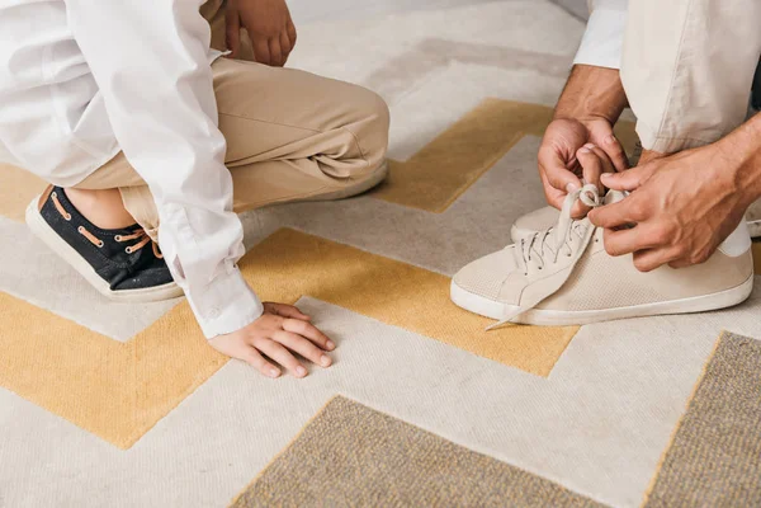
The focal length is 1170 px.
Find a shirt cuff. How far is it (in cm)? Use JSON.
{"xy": [225, 305], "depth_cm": 111.9}
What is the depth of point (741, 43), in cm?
102.8
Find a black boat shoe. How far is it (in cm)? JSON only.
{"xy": [103, 250], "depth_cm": 124.3}
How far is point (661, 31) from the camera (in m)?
1.041
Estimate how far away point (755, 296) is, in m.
1.179
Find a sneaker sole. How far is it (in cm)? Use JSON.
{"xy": [603, 314], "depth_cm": 115.1}
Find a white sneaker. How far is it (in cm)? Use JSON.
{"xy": [596, 277], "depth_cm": 113.9}
